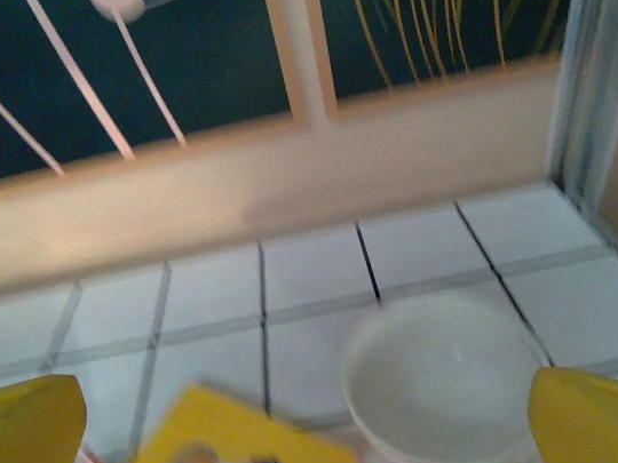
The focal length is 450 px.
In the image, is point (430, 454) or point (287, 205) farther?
point (287, 205)

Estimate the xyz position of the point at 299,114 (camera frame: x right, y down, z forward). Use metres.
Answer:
(-0.009, -0.110, 0.424)

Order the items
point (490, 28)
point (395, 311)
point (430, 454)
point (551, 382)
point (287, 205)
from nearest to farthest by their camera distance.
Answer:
point (551, 382) → point (430, 454) → point (395, 311) → point (490, 28) → point (287, 205)

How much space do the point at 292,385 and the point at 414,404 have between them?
9.3 cm

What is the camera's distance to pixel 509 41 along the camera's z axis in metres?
0.401

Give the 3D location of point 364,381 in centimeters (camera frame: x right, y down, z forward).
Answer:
(3.5, 9.5, 28.7)

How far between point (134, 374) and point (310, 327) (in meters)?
0.152

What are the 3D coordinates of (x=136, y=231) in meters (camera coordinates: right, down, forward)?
(-0.187, 0.000, 0.483)

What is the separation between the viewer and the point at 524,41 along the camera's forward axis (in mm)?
403

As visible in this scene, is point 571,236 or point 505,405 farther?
point 571,236

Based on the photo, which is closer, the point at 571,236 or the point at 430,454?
the point at 430,454

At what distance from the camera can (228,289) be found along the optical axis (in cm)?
42.3

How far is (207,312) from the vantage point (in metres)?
0.407

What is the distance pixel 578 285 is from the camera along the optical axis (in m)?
0.356

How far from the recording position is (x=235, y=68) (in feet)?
1.279

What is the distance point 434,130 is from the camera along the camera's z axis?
449mm

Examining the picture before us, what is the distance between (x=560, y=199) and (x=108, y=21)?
429 mm

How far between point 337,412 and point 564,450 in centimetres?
24.8

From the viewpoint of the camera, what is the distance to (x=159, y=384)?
0.358m

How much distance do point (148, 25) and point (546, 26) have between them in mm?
340

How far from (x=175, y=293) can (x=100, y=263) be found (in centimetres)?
12.5

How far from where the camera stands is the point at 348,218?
0.475 metres

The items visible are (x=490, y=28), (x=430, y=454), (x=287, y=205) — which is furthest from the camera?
(x=287, y=205)
